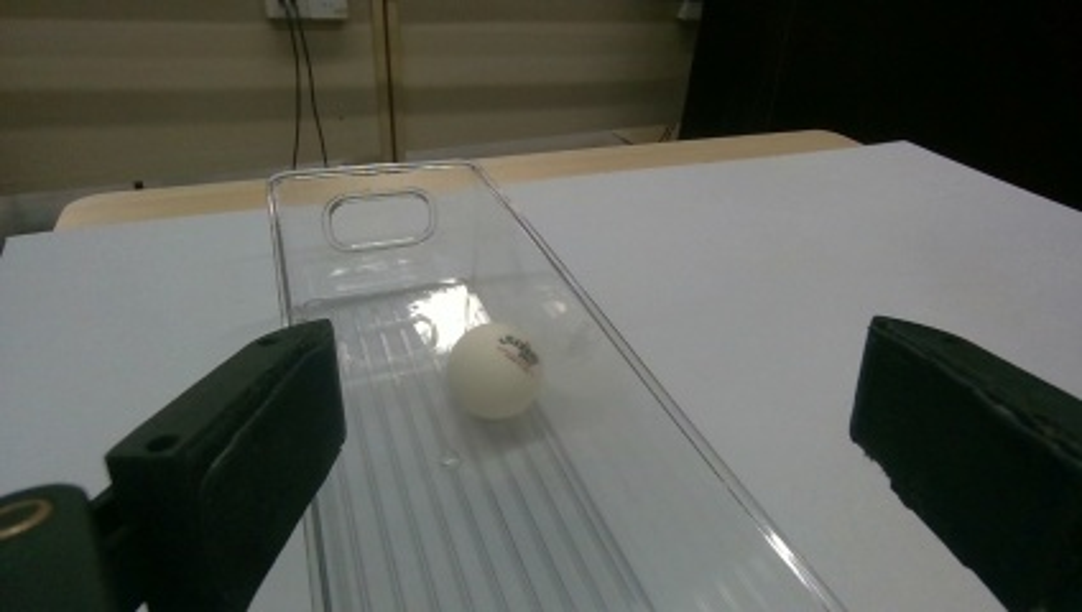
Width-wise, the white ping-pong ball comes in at 37 mm.
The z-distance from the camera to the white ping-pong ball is 219 mm.
